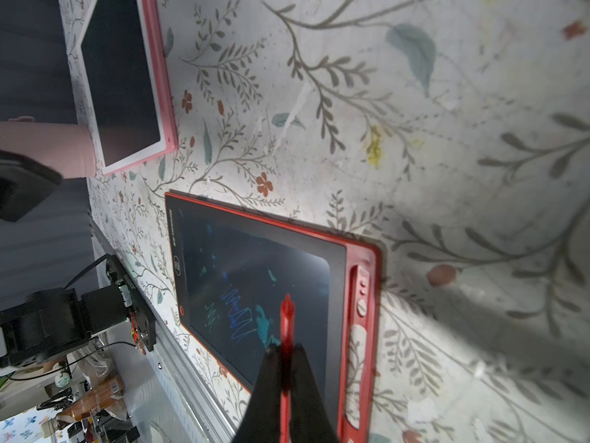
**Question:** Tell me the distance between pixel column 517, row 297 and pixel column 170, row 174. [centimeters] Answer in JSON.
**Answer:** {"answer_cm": 25.7}

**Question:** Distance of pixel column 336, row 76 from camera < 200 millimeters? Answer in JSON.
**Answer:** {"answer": true}

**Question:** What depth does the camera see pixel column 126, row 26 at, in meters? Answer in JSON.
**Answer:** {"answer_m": 0.230}

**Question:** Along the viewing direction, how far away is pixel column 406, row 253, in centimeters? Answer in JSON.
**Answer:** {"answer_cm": 10.3}

